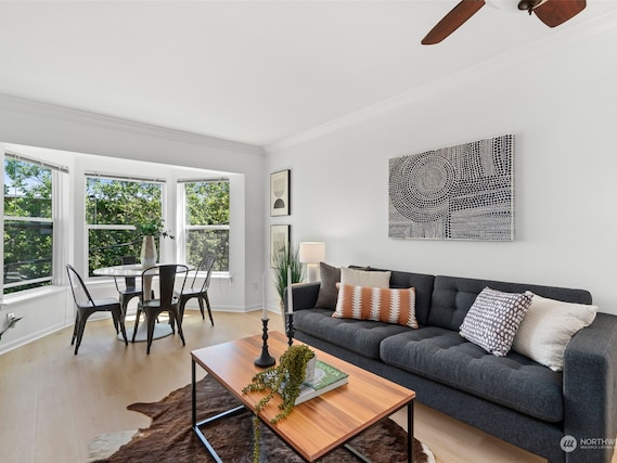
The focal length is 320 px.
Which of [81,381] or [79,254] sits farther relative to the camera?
[79,254]

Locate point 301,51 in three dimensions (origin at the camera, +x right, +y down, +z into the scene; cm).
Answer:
(-5, -134, 238)

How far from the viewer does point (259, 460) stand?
169cm

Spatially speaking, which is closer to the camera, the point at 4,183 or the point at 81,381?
the point at 81,381

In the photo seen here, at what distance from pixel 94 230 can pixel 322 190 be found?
10.5ft

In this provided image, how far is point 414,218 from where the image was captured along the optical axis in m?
3.08

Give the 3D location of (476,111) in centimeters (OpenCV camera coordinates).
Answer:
(139, -100, 272)

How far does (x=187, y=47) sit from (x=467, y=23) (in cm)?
191

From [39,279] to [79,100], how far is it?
221cm

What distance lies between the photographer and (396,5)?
1.93m

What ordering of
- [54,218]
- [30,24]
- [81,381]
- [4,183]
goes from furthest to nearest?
[54,218], [4,183], [81,381], [30,24]

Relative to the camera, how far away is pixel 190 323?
13.7ft

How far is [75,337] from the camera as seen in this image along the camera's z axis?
323cm

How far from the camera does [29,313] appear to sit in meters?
3.43

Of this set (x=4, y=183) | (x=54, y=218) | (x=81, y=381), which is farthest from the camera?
(x=54, y=218)

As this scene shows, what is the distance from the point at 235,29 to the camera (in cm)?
210

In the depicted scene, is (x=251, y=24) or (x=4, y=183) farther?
(x=4, y=183)

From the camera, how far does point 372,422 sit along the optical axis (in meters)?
1.31

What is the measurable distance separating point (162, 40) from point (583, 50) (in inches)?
112

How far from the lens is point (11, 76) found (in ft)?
8.52

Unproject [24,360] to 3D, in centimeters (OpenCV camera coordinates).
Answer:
(-271, 123, 292)

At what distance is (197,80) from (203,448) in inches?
109

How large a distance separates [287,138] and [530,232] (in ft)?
10.4
